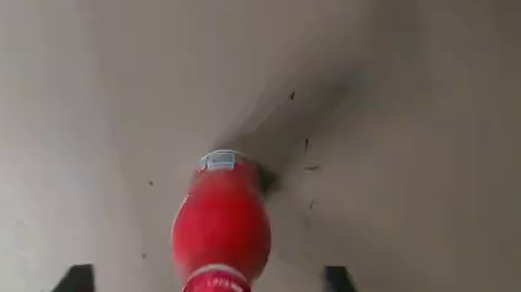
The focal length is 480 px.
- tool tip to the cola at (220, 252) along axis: 4.7 centimetres
